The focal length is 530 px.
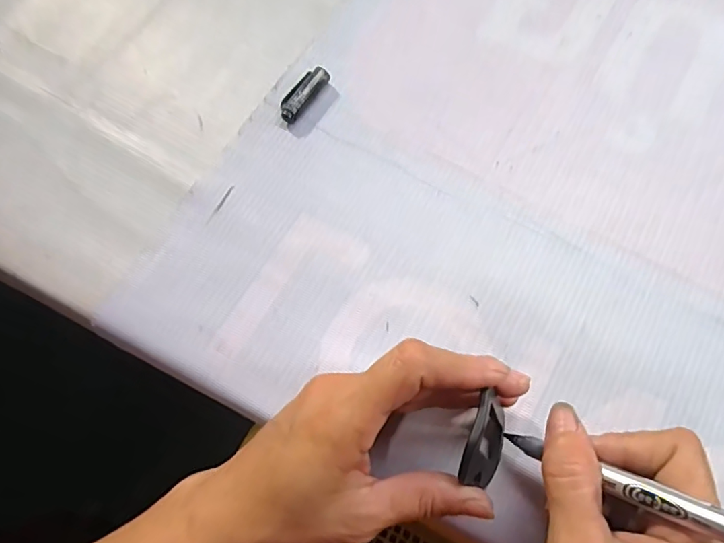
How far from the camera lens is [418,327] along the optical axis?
0.279 meters

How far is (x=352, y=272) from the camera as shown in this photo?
291mm

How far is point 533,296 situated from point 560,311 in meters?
0.016

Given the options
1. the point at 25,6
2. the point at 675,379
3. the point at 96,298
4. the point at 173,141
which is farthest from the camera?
the point at 25,6

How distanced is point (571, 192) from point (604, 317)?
0.076 metres

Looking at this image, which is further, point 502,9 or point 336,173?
point 502,9

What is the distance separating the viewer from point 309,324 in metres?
0.284

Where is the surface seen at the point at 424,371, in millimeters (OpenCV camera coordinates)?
(24, 38, 200)

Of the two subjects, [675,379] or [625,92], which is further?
[625,92]

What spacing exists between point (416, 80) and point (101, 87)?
20.2cm

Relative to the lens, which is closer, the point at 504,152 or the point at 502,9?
the point at 504,152

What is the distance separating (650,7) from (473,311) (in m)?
0.245

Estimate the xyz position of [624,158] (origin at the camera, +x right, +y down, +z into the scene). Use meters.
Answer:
(0.157, -0.067, 0.308)

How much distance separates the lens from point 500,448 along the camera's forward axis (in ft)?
0.829

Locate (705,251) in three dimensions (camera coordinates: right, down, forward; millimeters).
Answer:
(191, -11, 286)

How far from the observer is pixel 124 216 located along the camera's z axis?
1.022 feet

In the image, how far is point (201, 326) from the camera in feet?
0.938

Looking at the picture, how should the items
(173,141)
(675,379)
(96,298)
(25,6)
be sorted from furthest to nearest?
1. (25,6)
2. (173,141)
3. (96,298)
4. (675,379)

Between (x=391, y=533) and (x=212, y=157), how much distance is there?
0.295 m

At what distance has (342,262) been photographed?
29.5cm

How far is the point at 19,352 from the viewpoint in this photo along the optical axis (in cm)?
83.0

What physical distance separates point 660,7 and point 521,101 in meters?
0.122

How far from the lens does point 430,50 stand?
13.45 inches
